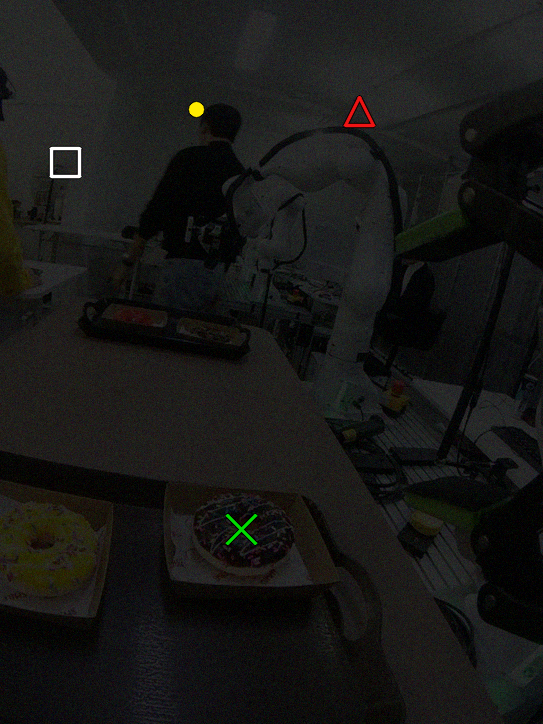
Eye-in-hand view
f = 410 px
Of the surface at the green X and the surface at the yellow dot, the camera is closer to the surface at the green X.
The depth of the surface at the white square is 379 cm.
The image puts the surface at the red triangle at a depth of 309 cm.
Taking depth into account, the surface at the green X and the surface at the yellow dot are 494 cm apart.
